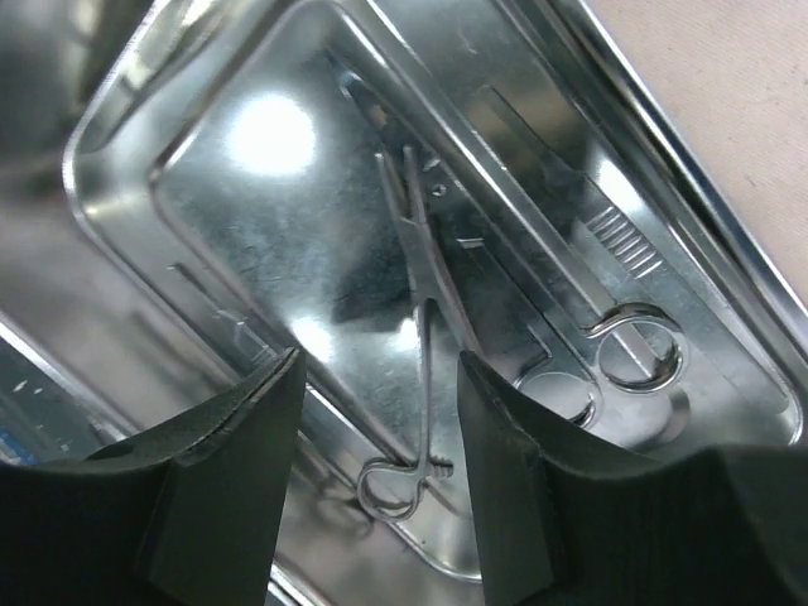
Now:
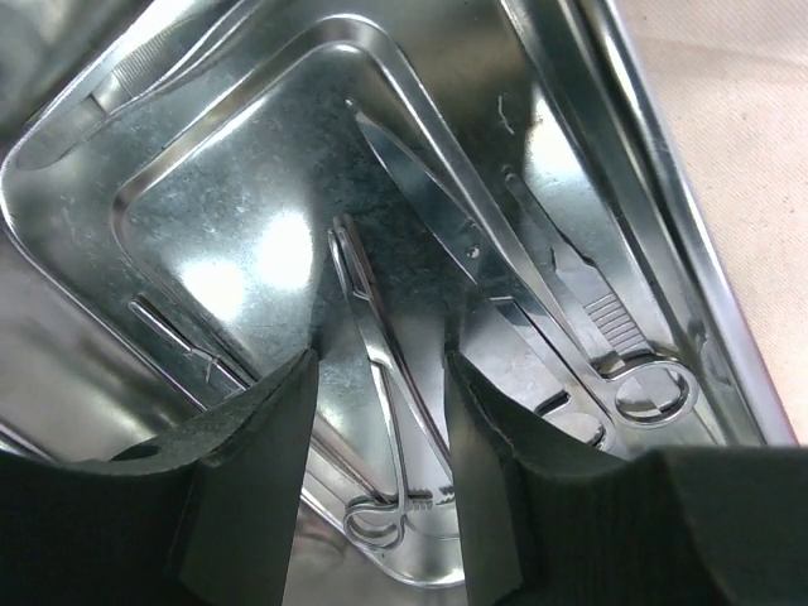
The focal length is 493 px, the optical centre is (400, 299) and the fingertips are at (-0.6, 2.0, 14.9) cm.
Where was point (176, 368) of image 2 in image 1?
[211, 332]
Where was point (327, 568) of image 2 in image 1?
[355, 538]
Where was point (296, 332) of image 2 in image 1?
[305, 283]
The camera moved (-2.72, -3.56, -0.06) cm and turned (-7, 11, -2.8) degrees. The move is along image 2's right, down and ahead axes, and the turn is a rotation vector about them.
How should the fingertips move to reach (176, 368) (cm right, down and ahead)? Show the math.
In image 1: (211, 332)
Lens distortion: small
Corrected for the turn = (211, 332) rotated by (7, -11, 2.8) degrees = (92, 259)
Disparity in y = 259 - 368 = -109 px
Pixels from centre = 259 - 299 = -40 px
Depth = (focal length * move down - pixels from centre * move ahead) / disparity = (493 * (-3.56) - (-40) * (-0.06)) / (-109) = (-1755.08 - 2.4) / (-109) = -1757.48 / (-109) = 16.1 cm
Right of the camera = (x - centre x) * depth / focal length = (176 - 400) * 16.1 / 493 = -7.3 cm
Down from the camera = (y - centre y) * depth / focal length = (368 - 299) * 16.1 / 493 = 2.3 cm
Offset = (right, down, depth) - fingertips = (-7.3, 2.3, 16.1) - (-0.6, 2.0, 14.9) = (-6.7, 0.3, 1.2) cm
Between the fingers? no
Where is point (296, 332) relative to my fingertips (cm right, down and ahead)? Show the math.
In image 1: (305, 283)
Lens distortion: small
Corrected for the turn = (305, 283) rotated by (7, -11, 2.8) degrees = (202, 212)
Disparity in y = 212 - 332 = -120 px
Pixels from centre = 212 - 299 = -87 px
Depth = (focal length * move down - pixels from centre * move ahead) / disparity = (493 * (-3.56) - (-87) * (-0.06)) / (-120) = (-1755.08 - 5.22) / (-120) = -1760.3 / (-120) = 14.7 cm
Right of the camera = (x - centre x) * depth / focal length = (296 - 400) * 14.7 / 493 = -3.1 cm
Down from the camera = (y - centre y) * depth / focal length = (332 - 299) * 14.7 / 493 = 1.0 cm
Offset = (right, down, depth) - fingertips = (-3.1, 1.0, 14.7) - (-0.6, 2.0, 14.9) = (-2.5, -1.0, -0.2) cm
Between the fingers? maybe
